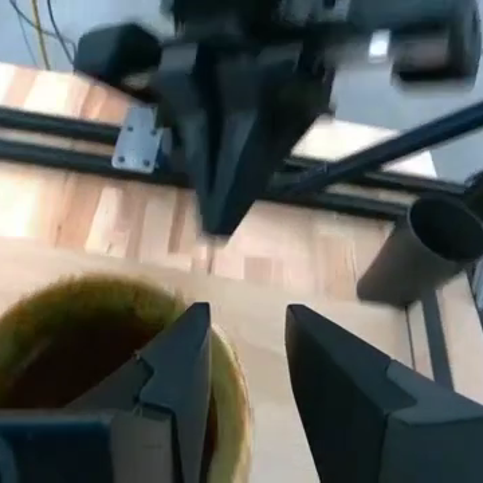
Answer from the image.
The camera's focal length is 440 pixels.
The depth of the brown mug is 0.17m.
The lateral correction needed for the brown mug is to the left.
